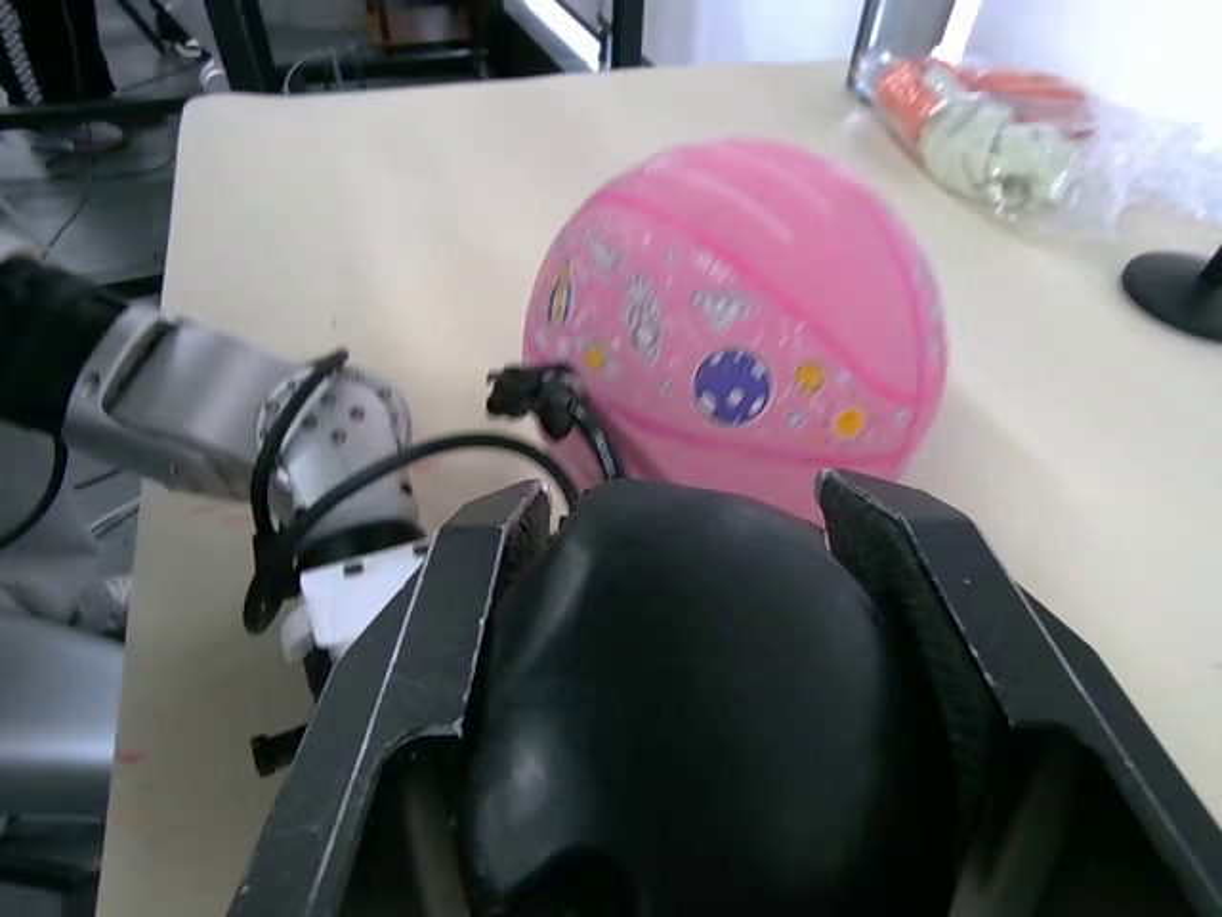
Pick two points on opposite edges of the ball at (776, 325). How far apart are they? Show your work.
True size ≈ 16.2 cm
Endpoints: (540, 267), (946, 368)
Size in the image = √((946 − 540)² + (368 − 267)²) = 418 px
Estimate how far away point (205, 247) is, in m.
0.529
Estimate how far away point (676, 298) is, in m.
0.250
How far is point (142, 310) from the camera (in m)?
0.282
